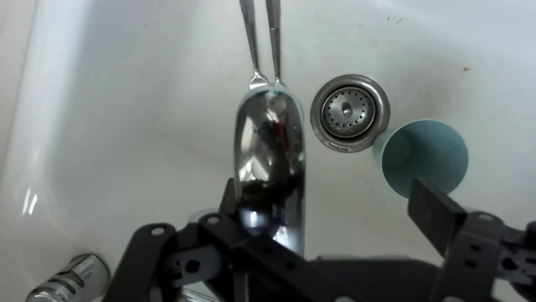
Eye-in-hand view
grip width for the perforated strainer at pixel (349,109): 7.9 centimeters
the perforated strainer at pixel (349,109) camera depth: 46.3 centimeters
